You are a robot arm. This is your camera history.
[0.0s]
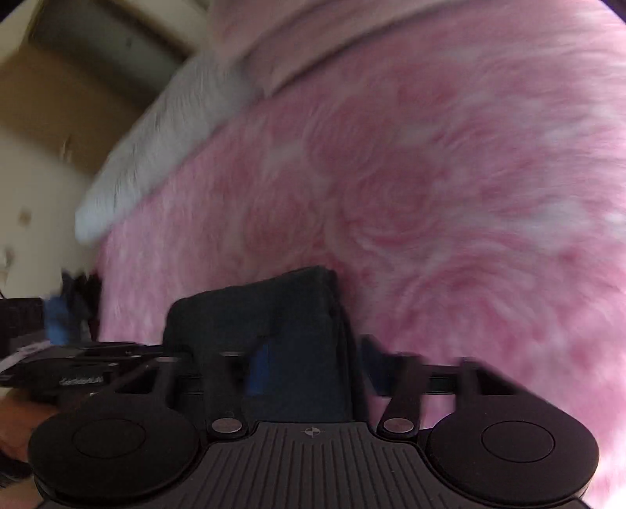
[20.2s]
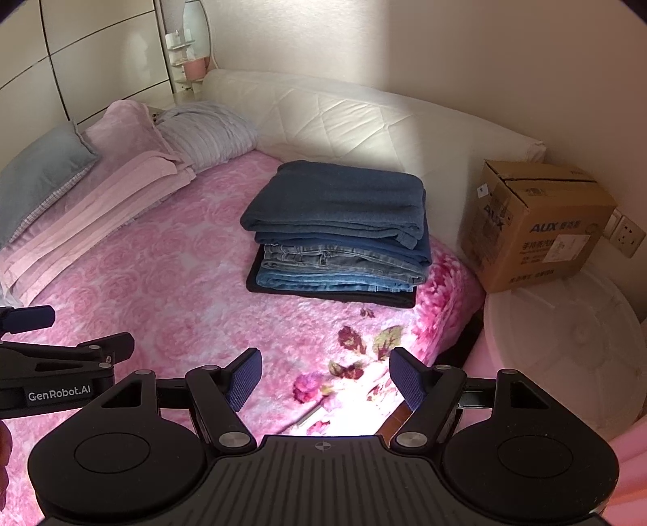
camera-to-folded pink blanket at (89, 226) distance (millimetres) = 753
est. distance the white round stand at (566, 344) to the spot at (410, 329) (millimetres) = 345
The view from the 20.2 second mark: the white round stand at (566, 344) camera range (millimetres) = 444
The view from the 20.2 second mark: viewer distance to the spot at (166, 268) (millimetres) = 736
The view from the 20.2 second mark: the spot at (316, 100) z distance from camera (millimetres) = 829
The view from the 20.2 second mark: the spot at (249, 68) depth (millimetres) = 1128
